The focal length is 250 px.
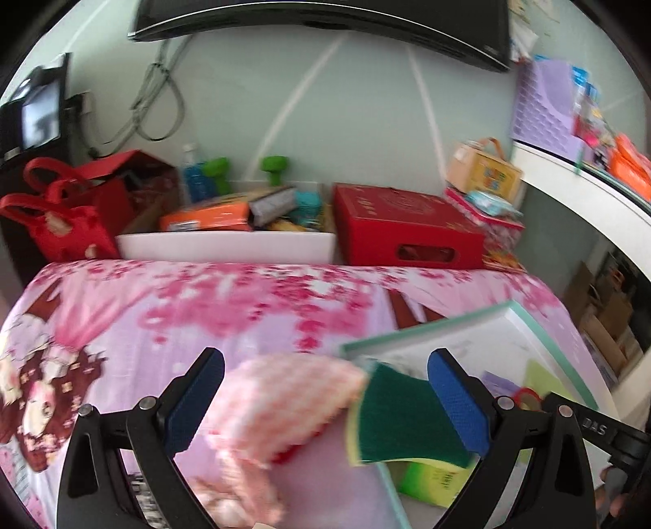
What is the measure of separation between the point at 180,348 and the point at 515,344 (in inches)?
16.78

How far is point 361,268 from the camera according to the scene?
38.9cm

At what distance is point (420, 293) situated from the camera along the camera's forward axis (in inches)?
13.70

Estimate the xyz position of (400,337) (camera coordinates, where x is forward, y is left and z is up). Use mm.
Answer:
(255, -82, -61)

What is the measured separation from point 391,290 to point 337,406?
21.2cm

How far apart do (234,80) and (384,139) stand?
423 mm

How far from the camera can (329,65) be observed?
0.446 meters

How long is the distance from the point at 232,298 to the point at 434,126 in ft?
2.195

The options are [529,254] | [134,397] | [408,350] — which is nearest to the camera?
[134,397]

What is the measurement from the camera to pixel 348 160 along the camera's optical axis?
609 millimetres

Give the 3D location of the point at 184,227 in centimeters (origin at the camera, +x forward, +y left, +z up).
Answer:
(40.0, 25.6, 9.6)

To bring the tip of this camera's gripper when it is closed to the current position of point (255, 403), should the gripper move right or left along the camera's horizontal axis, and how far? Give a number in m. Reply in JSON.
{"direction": "left", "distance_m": 0.045}

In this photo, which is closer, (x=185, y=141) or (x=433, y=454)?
(x=433, y=454)

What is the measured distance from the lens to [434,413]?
14.6 centimetres

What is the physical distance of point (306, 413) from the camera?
0.518 ft

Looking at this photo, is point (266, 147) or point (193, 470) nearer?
point (193, 470)

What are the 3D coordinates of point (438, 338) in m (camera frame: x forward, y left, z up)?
(0.276, -0.139, -0.071)

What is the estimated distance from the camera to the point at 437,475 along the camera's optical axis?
0.433ft

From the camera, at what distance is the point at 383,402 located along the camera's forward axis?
0.150 meters

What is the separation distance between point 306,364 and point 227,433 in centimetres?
8.3

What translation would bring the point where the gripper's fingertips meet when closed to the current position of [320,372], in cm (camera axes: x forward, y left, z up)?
(5.5, 0.2, -3.7)

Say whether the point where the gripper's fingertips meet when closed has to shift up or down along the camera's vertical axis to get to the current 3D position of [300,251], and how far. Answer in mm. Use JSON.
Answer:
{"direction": "up", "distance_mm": 80}

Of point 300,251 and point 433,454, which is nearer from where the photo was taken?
point 433,454

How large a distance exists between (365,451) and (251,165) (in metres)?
0.656

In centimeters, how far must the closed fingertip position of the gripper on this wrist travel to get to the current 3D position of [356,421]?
6.0

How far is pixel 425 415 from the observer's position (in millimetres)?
145

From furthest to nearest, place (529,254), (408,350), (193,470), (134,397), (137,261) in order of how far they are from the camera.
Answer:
(529,254) > (137,261) > (408,350) > (134,397) > (193,470)
